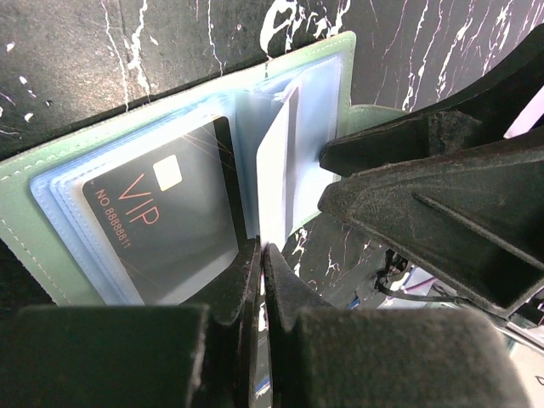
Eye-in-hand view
Q1. Please report the distance between the lens and pixel (80, 62).
(A) 14 centimetres (B) 22 centimetres (C) 9 centimetres
A1. C

Q2. Give me the range from the camera to pixel (211, 263).
(A) 10 centimetres (B) 16 centimetres
A2. B

Q3. What's the range from the camera to pixel (504, 256)?
(A) 4 centimetres (B) 23 centimetres (C) 13 centimetres (D) 7 centimetres
A3. C

Q4. which is nearer, pixel (455, 260) or pixel (102, 97)
(A) pixel (455, 260) (B) pixel (102, 97)
A4. B

Q5. Tell me the distance between the camera and pixel (299, 223).
(A) 20 centimetres (B) 173 centimetres (C) 85 centimetres (D) 41 centimetres
A5. A

